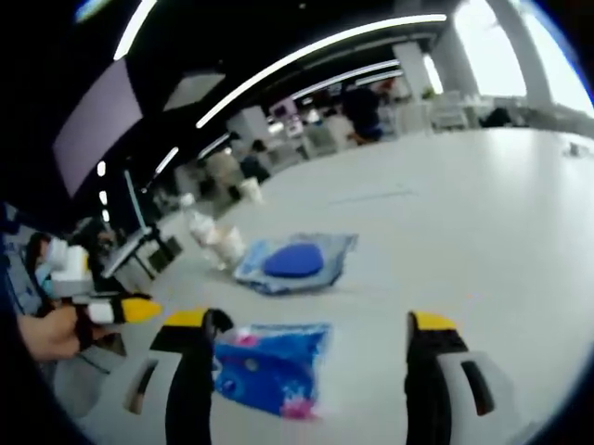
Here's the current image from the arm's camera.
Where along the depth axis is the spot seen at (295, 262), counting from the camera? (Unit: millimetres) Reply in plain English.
309 millimeters or so.
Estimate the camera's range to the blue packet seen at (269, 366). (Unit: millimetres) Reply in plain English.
Maybe 158 millimeters.
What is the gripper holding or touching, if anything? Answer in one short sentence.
The gripper is open and does not seem to be holding anything.
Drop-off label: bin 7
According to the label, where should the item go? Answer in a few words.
Bin 7
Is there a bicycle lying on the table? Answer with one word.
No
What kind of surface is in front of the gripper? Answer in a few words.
A white tabletop.
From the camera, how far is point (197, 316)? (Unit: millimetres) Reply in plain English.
89 millimeters or so.
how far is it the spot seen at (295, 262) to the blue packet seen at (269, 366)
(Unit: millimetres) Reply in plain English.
approx 173 millimeters
